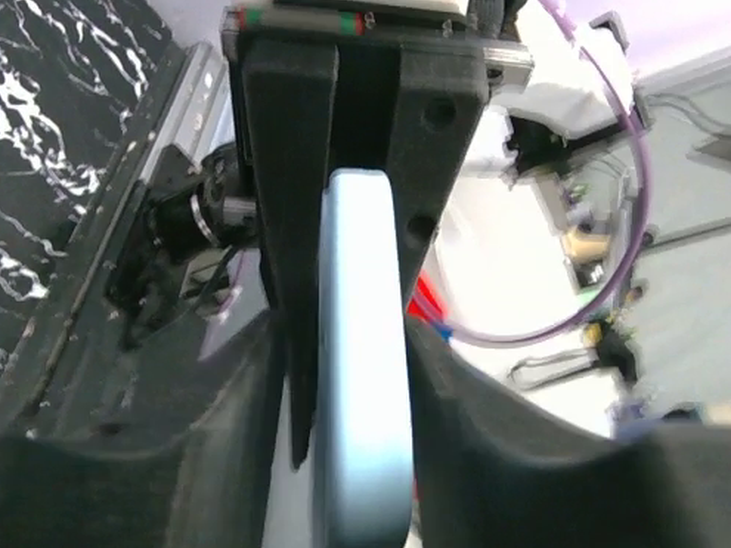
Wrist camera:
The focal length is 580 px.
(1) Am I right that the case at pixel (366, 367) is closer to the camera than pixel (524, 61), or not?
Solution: yep
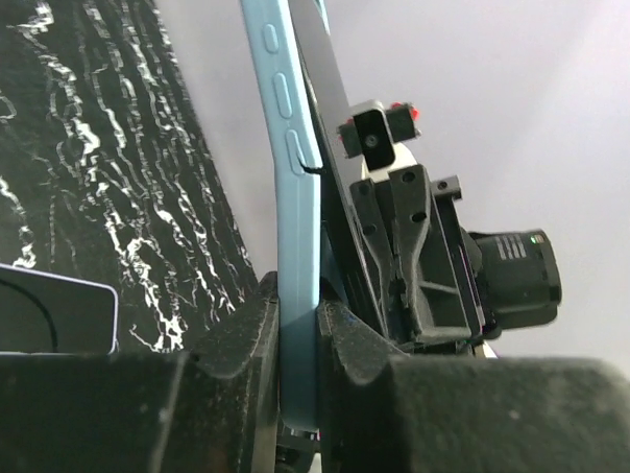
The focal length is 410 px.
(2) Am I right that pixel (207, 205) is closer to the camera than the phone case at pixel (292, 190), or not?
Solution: nope
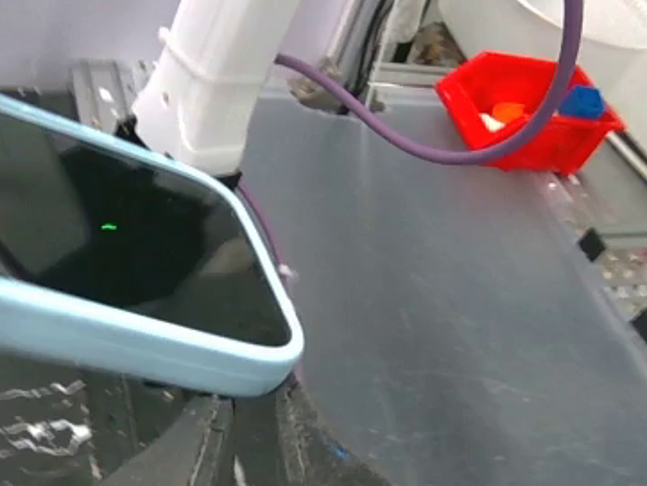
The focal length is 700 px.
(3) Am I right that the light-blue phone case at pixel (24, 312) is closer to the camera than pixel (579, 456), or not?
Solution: yep
